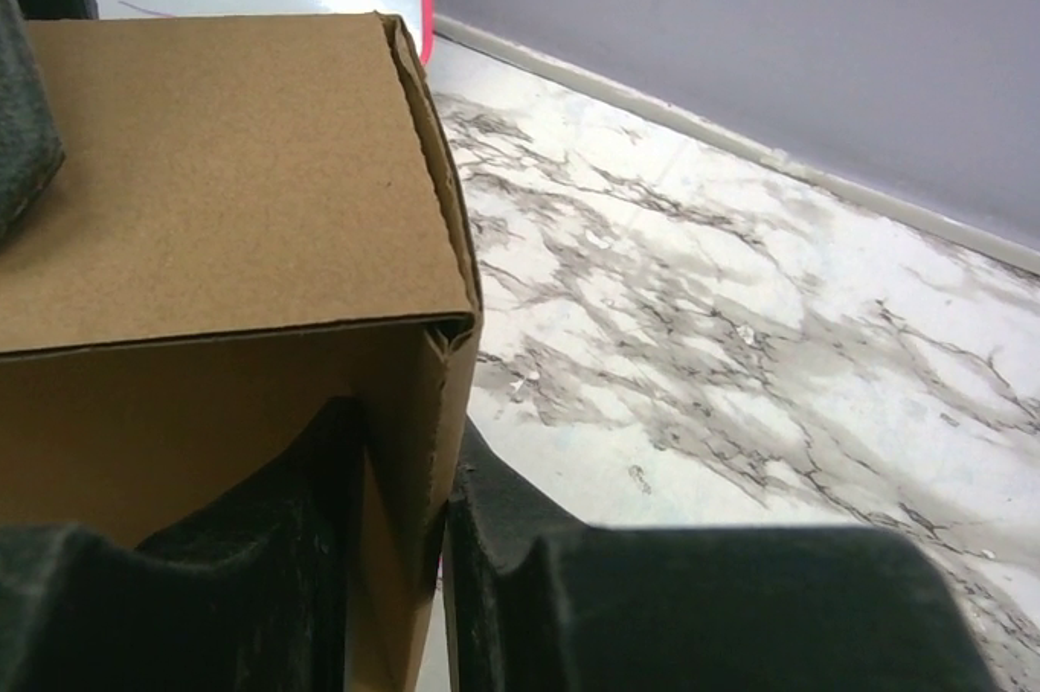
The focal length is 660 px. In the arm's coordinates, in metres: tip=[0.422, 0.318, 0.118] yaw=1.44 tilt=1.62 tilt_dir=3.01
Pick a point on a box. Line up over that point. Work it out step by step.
Box: at (282, 227)
Spot straight below the gripper: (400, 414)
Error right in the picture ≈ -0.015 m
Error up in the picture ≈ -0.037 m (measured parallel to the ground, though from here the point appears above the landing spot)
Picture right, in the arm's axes = (cos(yaw), sin(yaw)) = (cos(1.44), sin(1.44)) = (0.130, 0.991)
Picture up, in the arm's axes = (-sin(yaw), cos(yaw)) = (-0.991, 0.130)
Move = error right × picture right + error up × picture up = -0.015 × (0.130, 0.991) + (-0.037) × (-0.991, 0.130) = (0.035, -0.020) m
Goal = tip + move = (0.422, 0.318) + (0.035, -0.020) = (0.457, 0.298) m
Distance to move = √(0.035² + (-0.020)²) = 0.040 m
Lined up before the move (within 0.02 m)? 0.040 ≥ 0.02, so no
